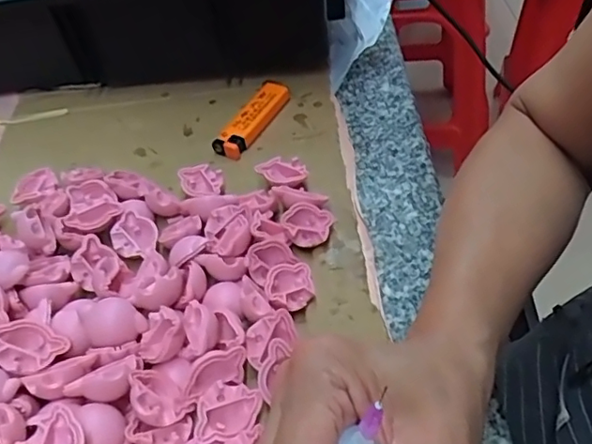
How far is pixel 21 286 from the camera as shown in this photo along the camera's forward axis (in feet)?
1.12

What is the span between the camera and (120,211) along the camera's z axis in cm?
38.3

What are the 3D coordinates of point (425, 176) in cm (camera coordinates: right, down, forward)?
(9.2, -3.2, 41.2)

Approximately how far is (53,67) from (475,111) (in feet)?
3.80

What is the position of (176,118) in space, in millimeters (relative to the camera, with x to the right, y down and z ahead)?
(-98, -85, 481)

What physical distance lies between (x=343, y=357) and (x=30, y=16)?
0.39 meters

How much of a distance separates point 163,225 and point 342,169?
134 millimetres

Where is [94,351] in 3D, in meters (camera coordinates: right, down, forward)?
(-0.105, 0.067, 0.305)

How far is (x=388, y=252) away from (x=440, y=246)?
0.05 m

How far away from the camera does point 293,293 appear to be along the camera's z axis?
0.33m

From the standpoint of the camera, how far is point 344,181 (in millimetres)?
416

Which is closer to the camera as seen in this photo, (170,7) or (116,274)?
(116,274)

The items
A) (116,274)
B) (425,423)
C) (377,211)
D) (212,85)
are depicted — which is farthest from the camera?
(212,85)

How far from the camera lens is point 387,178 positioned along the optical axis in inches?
16.38

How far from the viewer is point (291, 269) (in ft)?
1.13

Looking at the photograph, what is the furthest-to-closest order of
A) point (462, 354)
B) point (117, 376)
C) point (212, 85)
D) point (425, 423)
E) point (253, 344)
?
point (212, 85), point (253, 344), point (117, 376), point (462, 354), point (425, 423)

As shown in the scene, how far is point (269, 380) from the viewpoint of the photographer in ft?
0.96

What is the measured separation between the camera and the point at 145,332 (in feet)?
1.04

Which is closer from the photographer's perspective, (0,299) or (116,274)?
(0,299)

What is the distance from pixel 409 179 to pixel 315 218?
82 millimetres

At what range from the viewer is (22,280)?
338 millimetres

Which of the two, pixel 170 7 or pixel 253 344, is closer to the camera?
pixel 253 344

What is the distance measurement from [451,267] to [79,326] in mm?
203
